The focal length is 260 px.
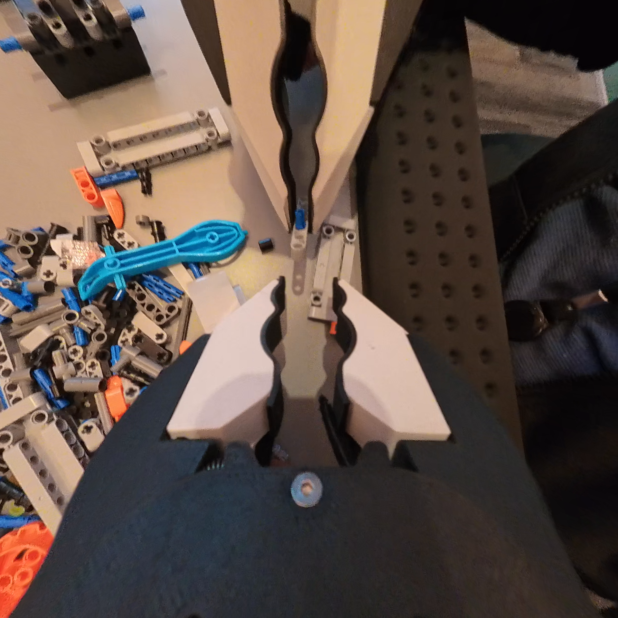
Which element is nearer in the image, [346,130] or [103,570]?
[103,570]

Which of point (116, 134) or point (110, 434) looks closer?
point (110, 434)

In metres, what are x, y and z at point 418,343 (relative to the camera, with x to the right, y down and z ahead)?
(0.038, 0.012, 0.090)

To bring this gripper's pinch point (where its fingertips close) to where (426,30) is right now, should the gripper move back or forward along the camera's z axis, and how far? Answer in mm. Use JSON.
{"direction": "forward", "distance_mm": 45}

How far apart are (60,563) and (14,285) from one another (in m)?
0.16

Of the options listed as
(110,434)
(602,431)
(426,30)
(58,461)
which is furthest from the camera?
(426,30)

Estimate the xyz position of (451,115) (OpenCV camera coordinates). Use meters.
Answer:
(0.105, -0.142, 0.191)

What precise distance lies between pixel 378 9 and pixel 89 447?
227 mm

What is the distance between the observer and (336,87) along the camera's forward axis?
0.11 m

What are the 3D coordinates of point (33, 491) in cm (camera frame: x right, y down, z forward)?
(-13.0, 8.6, 12.3)

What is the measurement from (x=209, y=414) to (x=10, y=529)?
16.2 centimetres

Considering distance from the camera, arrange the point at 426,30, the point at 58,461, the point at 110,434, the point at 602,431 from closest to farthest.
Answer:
the point at 110,434, the point at 58,461, the point at 602,431, the point at 426,30

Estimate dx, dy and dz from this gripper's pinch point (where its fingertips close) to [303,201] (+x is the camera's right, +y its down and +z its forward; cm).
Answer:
(-0.4, -6.1, 3.2)

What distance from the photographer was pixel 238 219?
17.4 centimetres

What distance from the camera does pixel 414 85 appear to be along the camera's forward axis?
7.41 inches

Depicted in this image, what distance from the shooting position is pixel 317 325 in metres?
0.17

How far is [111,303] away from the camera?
0.15 meters

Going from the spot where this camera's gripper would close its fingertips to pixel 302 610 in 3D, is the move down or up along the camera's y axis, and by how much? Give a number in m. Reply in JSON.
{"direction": "down", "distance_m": 0.058}

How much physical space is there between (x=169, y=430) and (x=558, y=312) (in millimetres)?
233

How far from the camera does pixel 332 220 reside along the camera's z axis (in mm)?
181

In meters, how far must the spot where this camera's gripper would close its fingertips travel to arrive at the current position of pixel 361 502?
0.12

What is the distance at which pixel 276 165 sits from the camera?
0.12 meters

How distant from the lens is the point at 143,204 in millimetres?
165

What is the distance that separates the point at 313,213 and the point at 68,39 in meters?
0.17

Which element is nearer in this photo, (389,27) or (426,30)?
(389,27)

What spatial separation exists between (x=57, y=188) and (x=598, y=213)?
1.120 ft

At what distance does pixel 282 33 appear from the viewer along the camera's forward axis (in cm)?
9.8
